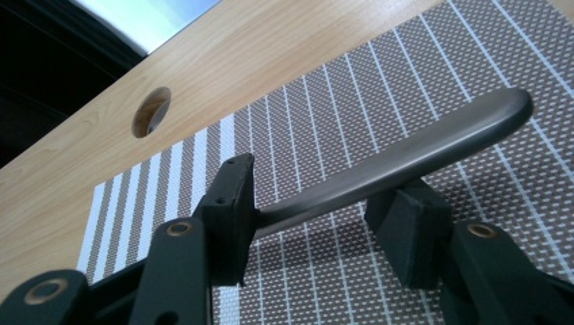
> Tell me which of pixel (343, 26) and pixel (513, 44) sits nearer to the lens. Answer in a sentence.
Of pixel (343, 26) and pixel (513, 44), the shallower in depth is pixel (513, 44).
> Check which of pixel (337, 16) and pixel (287, 178) is farther from the camera. Answer in a sentence.
When pixel (337, 16) and pixel (287, 178) are compared by camera distance, the farther is pixel (337, 16).
> How far away from the viewer does pixel (270, 283) sit? [cm] Answer in a sentence.
The distance from the camera to pixel (270, 283) comes out to 13 cm.
> Estimate how far from the lens pixel (320, 45) is. [cm] Answer in a sentence.
Seen from the camera, pixel (320, 45) lies at a depth of 17 cm.
